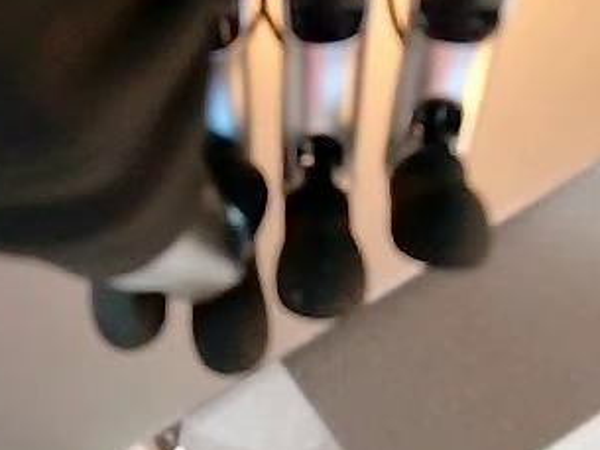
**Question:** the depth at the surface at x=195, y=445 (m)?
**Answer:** About 0.829m.

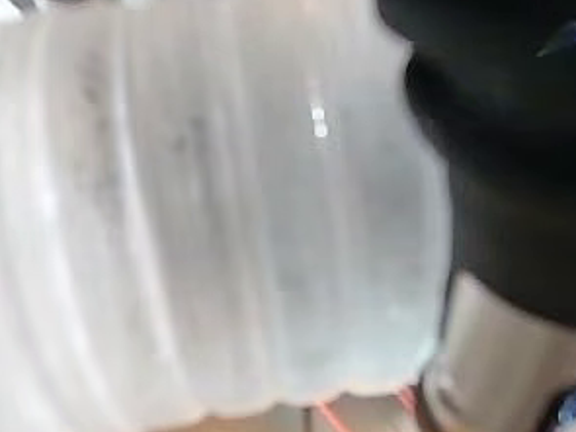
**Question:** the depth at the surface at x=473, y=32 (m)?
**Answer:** About 0.060m.

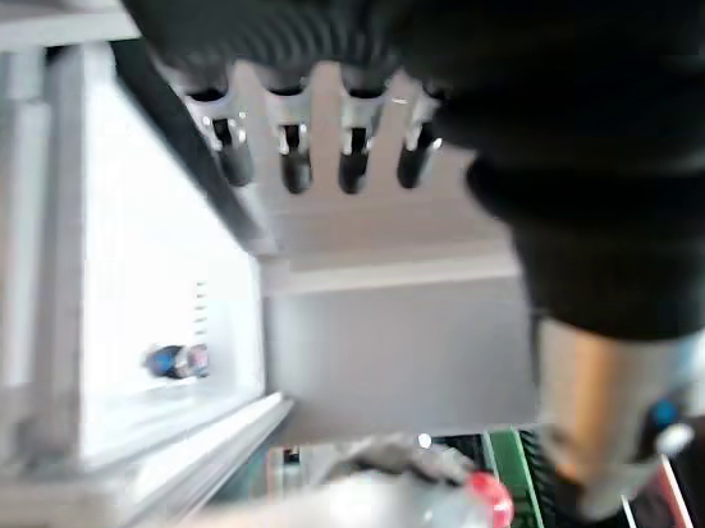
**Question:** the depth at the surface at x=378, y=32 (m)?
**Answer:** About 0.066m.

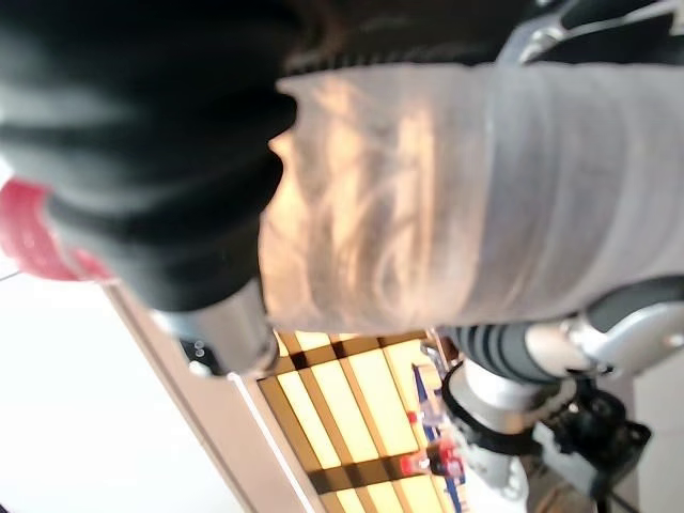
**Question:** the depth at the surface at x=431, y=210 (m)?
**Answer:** About 0.099m.

